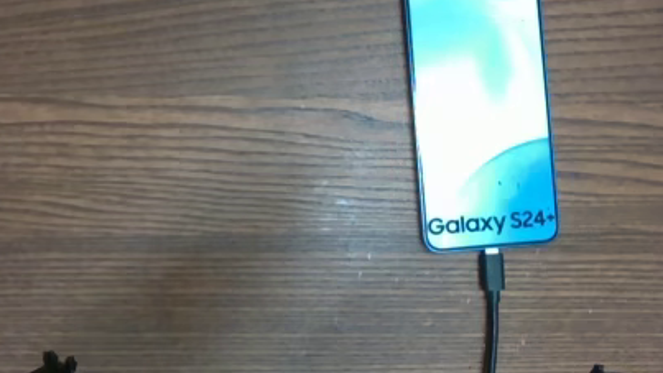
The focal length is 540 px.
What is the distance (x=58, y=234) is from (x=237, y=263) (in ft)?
0.307

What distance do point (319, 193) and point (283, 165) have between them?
2.4cm

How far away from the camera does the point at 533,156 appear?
0.949ft

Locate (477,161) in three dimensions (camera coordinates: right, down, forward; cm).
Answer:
(7.9, -1.3, 28.8)

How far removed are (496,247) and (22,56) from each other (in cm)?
27.0

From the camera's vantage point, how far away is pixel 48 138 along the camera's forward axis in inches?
11.02

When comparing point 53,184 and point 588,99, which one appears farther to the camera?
point 588,99

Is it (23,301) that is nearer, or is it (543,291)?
(23,301)

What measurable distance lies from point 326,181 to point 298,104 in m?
0.044

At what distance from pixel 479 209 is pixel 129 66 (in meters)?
0.201

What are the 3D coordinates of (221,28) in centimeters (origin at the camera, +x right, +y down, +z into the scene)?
(-5.9, -8.4, 29.1)

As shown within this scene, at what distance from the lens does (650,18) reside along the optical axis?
31.0 centimetres

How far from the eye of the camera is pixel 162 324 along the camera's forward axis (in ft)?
0.912

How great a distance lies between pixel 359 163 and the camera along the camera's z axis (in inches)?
11.45

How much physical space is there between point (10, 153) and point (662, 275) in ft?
1.190

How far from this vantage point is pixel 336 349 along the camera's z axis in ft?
0.931

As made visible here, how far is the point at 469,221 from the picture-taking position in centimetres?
28.5

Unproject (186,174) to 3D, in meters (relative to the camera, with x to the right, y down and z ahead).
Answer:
(-0.076, -0.006, 0.284)

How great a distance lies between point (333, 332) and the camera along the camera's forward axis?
0.284 metres

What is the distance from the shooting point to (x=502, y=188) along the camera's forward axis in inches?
11.30
